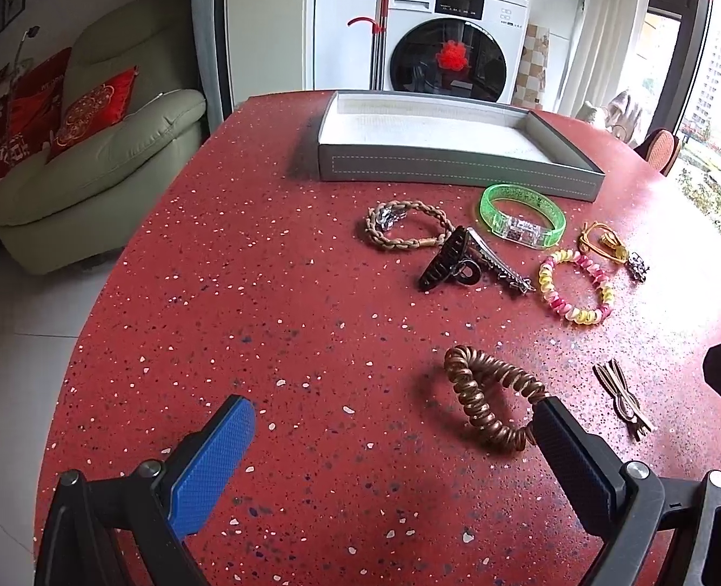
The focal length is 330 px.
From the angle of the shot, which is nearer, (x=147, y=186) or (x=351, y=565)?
(x=351, y=565)

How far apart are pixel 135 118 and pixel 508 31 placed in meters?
1.401

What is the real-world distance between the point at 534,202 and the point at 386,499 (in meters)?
0.267

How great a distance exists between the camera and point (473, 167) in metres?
0.270

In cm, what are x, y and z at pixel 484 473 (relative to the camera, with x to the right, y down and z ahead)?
(5.3, 8.0, 12.5)

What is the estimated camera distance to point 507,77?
44.12 inches

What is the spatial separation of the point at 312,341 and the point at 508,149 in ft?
1.103

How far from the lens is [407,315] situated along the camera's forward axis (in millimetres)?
186

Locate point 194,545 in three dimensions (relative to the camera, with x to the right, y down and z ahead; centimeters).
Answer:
(-7.6, 10.8, 10.1)

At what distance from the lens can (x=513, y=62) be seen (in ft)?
3.493

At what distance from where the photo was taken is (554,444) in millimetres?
83

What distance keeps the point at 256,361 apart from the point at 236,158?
10.54 inches

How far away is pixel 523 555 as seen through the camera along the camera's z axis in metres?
0.096

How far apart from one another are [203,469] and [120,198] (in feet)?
3.456

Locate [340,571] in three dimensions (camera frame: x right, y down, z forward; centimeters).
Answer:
(-1.1, 11.0, 9.8)

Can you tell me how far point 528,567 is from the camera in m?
0.092

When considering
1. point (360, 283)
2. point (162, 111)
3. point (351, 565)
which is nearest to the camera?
point (351, 565)

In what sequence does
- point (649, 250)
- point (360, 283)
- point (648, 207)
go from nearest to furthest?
point (360, 283) < point (649, 250) < point (648, 207)

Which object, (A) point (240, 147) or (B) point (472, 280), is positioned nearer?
(B) point (472, 280)

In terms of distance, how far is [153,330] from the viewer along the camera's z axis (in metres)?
0.181

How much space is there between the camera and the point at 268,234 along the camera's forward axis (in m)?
0.238

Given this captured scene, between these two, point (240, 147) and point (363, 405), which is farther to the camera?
point (240, 147)

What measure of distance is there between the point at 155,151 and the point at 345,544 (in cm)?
98.7
